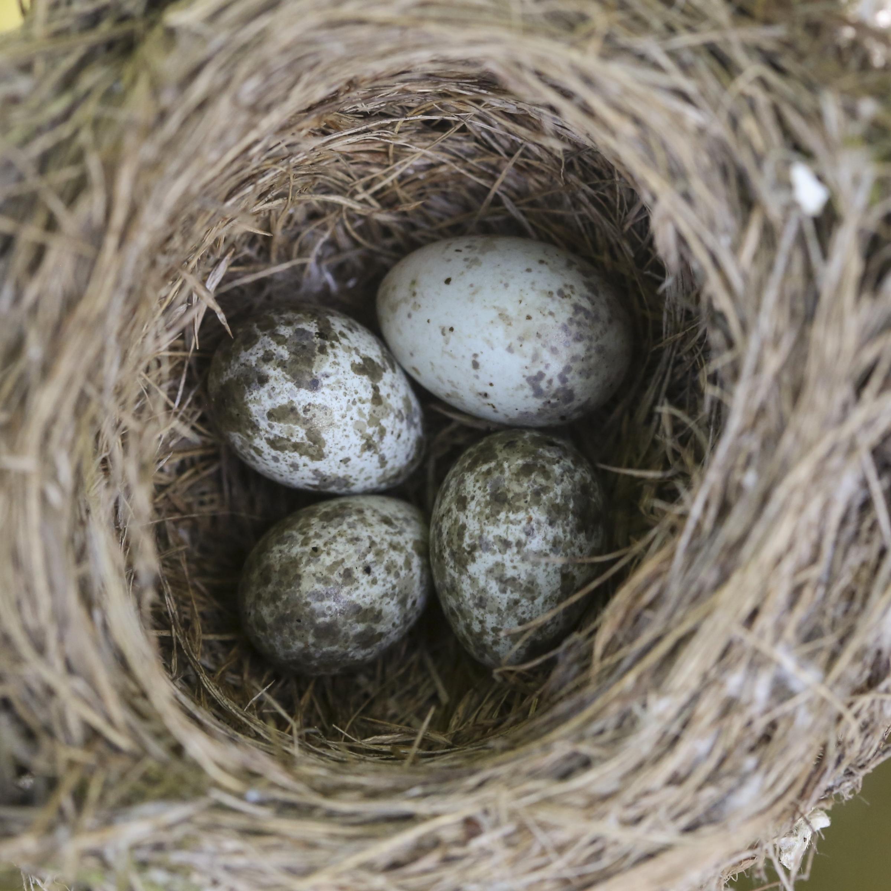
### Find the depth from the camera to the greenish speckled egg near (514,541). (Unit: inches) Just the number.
3.7

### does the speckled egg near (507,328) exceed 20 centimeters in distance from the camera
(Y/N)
N.

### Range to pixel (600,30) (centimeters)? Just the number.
7.8

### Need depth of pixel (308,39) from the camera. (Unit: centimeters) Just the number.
8.0

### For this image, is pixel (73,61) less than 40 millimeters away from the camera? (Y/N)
N.

